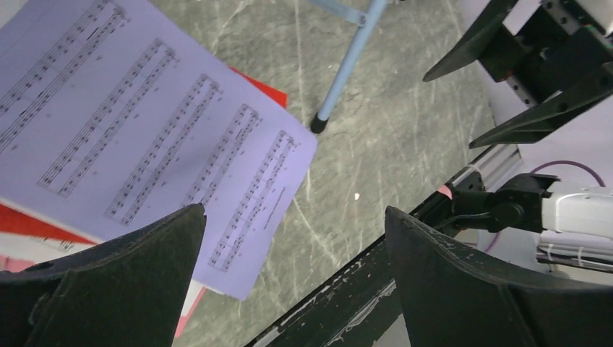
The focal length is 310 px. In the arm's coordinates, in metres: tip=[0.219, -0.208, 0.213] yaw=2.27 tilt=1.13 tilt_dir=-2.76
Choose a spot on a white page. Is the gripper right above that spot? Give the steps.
White page: at (141, 133)
Going straight down, the gripper lands at: (191, 214)
Offset right in the image ≈ -0.052 m
Offset up in the image ≈ 0.075 m
Image right, in the arm's axes = (cos(yaw), sin(yaw)) = (cos(2.27), sin(2.27)) = (-0.644, 0.765)
Image up, in the arm's axes = (-sin(yaw), cos(yaw)) = (-0.765, -0.644)
Move = offset right * image right + offset up * image up = -0.052 * (-0.644, 0.765) + 0.075 * (-0.765, -0.644) = (-0.024, -0.088) m
New position = tip + move = (0.219, -0.208) + (-0.024, -0.088) = (0.195, -0.296) m
Length of the move = sqrt((-0.024)^2 + (-0.088)^2) = 0.091 m
Lined up (within 0.02 m)? 0.091 >= 0.02, so no
